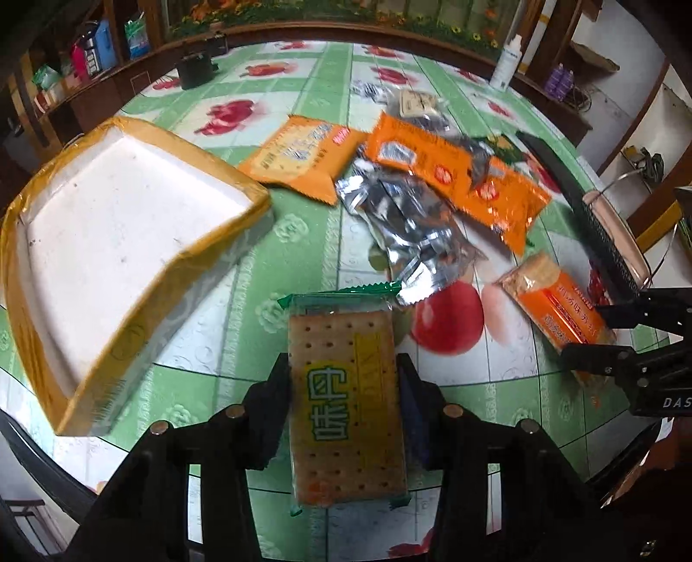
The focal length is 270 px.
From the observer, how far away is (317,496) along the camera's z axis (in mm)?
78

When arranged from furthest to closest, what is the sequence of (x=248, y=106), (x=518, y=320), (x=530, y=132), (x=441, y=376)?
1. (x=530, y=132)
2. (x=248, y=106)
3. (x=518, y=320)
4. (x=441, y=376)

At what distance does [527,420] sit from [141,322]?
0.156 meters

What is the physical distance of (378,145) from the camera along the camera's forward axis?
0.573ft

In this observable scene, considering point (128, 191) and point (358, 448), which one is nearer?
point (358, 448)

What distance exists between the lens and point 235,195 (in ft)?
0.514

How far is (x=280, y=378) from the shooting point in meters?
0.093

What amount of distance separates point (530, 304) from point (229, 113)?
339 mm

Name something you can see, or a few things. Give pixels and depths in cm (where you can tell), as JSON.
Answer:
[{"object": "yellow-rimmed foam tray", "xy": [107, 242]}, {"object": "green-trimmed cracker pack", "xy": [346, 407], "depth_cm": 9.5}]

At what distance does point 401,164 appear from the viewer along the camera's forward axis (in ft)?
0.562

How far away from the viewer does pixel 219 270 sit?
13.7cm

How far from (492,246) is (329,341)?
5.96 inches

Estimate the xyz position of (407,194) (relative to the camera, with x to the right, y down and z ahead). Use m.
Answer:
(0.041, -0.062, 0.160)

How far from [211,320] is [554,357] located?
0.231m

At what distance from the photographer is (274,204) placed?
0.174 m

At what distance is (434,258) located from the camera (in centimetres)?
14.0

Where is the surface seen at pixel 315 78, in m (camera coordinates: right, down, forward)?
(-0.041, -0.304, 0.289)

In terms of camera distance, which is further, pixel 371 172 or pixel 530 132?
pixel 530 132
